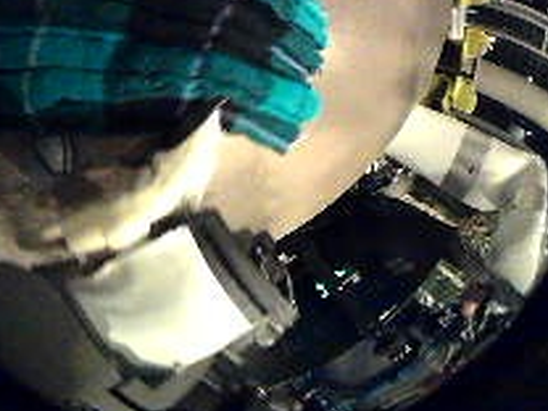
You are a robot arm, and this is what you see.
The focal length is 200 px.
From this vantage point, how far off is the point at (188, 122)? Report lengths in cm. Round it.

6 centimetres.

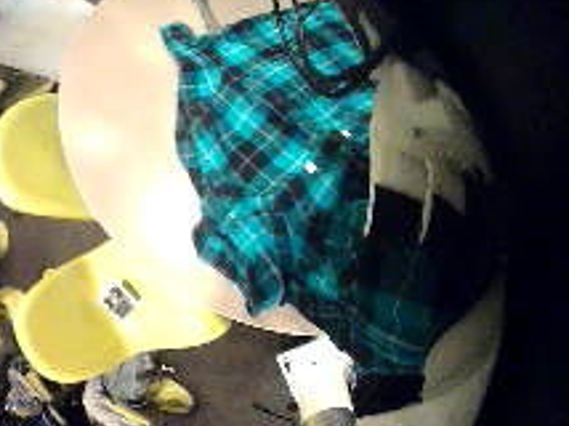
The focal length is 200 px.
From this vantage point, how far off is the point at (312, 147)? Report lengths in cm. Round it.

27 centimetres.

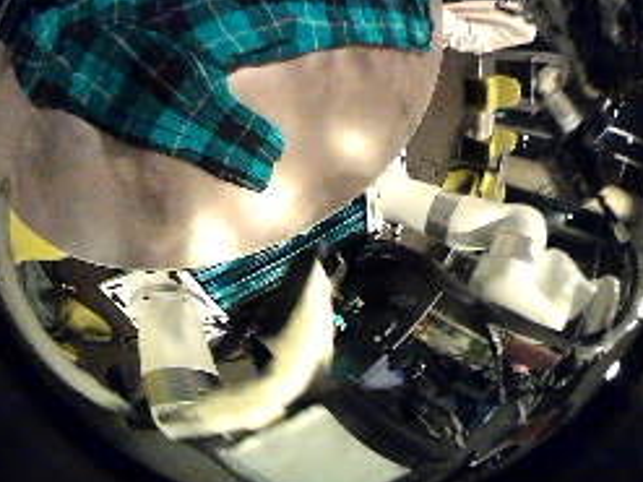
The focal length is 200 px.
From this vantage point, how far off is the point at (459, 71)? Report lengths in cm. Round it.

150 centimetres.

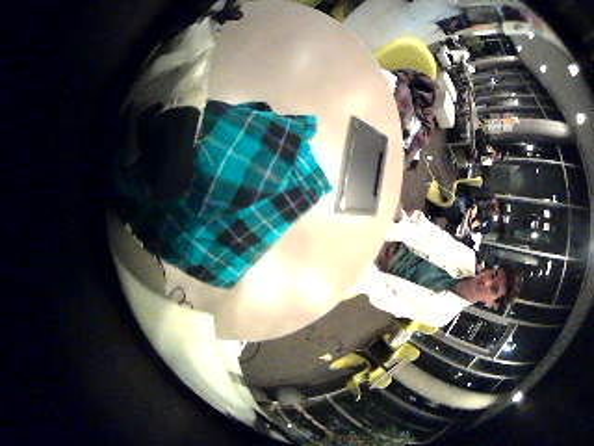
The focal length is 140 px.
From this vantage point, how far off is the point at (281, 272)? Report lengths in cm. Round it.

24 centimetres.

